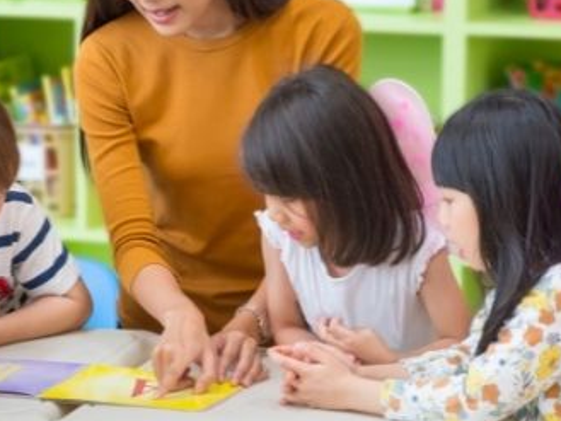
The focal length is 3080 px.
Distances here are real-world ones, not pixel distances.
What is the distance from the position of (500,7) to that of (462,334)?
2.37 metres

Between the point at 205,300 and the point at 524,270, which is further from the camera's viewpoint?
the point at 205,300

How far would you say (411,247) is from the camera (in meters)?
3.54

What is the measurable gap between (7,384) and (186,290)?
0.67m

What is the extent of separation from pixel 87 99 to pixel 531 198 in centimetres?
94

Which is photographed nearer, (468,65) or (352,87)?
(352,87)

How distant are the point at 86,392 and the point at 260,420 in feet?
0.79

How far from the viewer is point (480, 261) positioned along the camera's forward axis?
3.27 metres

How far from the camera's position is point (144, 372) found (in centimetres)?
347

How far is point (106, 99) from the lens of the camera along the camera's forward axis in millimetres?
3974

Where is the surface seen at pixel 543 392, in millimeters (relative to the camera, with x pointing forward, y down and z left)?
(3177, 187, -269)

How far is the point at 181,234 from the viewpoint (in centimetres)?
405

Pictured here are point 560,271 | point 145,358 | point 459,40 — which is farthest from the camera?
point 459,40

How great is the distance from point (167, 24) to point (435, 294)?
1.67 ft

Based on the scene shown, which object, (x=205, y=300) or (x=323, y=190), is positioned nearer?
(x=323, y=190)

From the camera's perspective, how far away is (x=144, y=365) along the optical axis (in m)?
3.64

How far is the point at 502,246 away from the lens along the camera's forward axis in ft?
10.6

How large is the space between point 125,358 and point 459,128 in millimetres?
619

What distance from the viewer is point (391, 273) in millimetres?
3575

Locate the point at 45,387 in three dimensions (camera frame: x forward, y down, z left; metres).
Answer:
(3.38, 0.20, 0.26)

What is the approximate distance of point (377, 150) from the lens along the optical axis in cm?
347

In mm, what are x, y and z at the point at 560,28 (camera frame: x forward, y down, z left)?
(5463, -323, -494)

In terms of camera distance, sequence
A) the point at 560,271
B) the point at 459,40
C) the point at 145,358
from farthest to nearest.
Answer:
the point at 459,40 → the point at 145,358 → the point at 560,271
